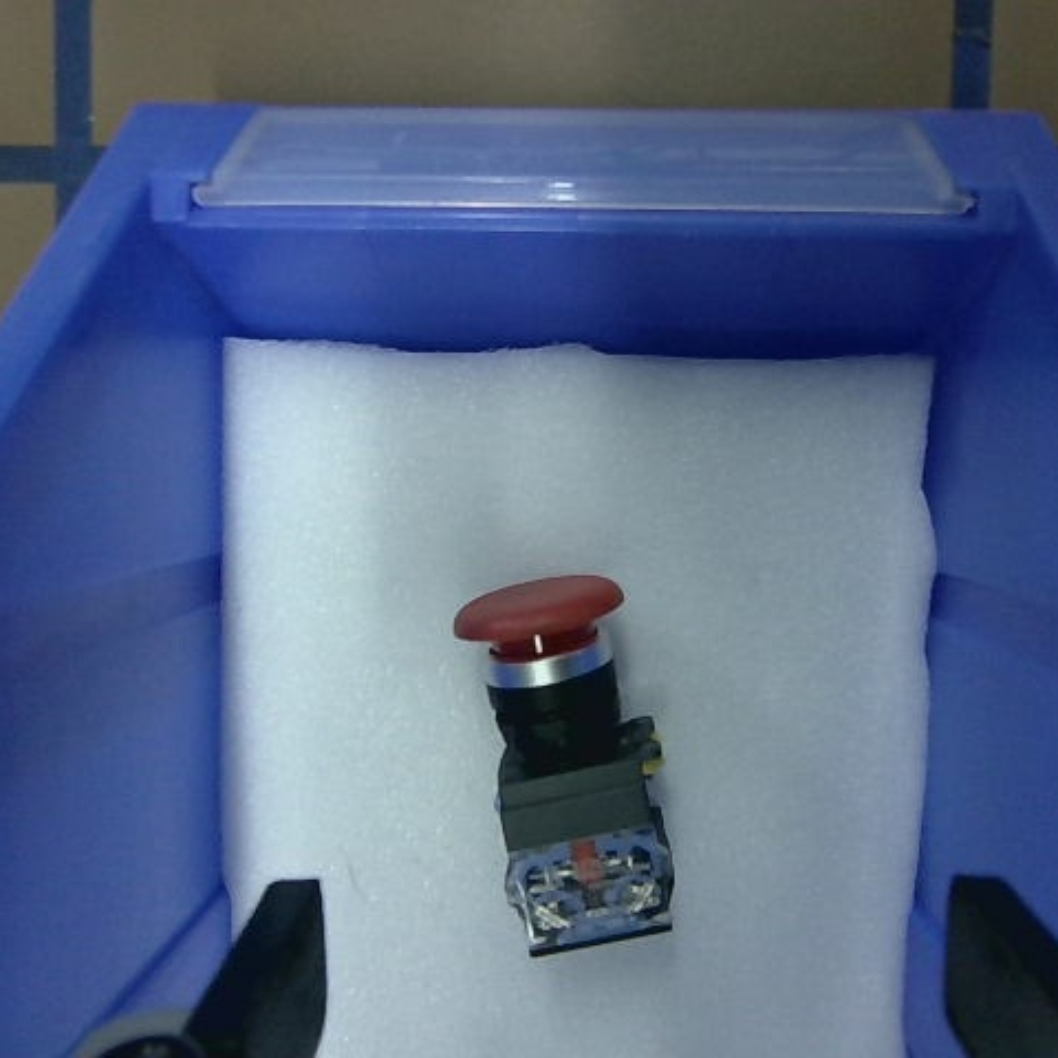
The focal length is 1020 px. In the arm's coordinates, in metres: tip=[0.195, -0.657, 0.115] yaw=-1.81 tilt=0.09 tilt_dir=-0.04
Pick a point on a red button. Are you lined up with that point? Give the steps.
Red button: at (538, 618)
Spot straight below the gripper: (631, 794)
Offset right in the image ≈ -0.019 m
Offset up in the image ≈ 0.040 m
Image right, in the arm's axes = (cos(yaw), sin(yaw)) = (cos(-1.81), sin(-1.81)) = (-0.237, -0.972)
Image up, in the arm's axes = (-sin(yaw), cos(yaw)) = (0.972, -0.237)
Move = offset right * image right + offset up * image up = -0.019 * (-0.237, -0.972) + 0.040 * (0.972, -0.237) = (0.043, 0.009) m
Goal = tip + move = (0.195, -0.657) + (0.043, 0.009) = (0.238, -0.648) m
Distance to move = sqrt(0.043^2 + 0.009^2) = 0.044 m
Lined up (within 0.02 m)? 0.044 >= 0.02, so no
